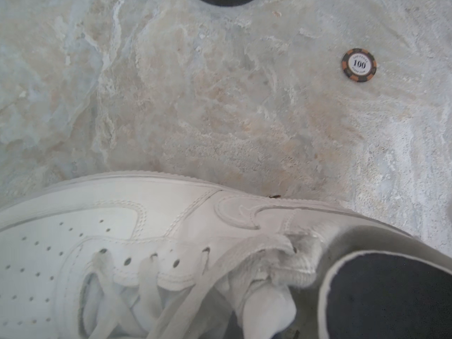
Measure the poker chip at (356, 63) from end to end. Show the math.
True size ≈ 4.0 cm
Edge pixels: (343, 56), (374, 73)
Size in pixels = √((374 − 343)² + (73 − 56)²) = 35 px
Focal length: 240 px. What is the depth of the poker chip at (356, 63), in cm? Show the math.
Depth = focal length × true size ÷ size in pixels = 240 × 4.0 ÷ 35 = 27.4 cm
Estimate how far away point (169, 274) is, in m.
0.13
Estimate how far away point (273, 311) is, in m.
0.08
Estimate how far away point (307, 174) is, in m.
0.24
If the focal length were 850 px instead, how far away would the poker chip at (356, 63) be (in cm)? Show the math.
Depth = focal length × true size ÷ size in pixels = 850 × 4.0 ÷ 35 = 97.1 cm
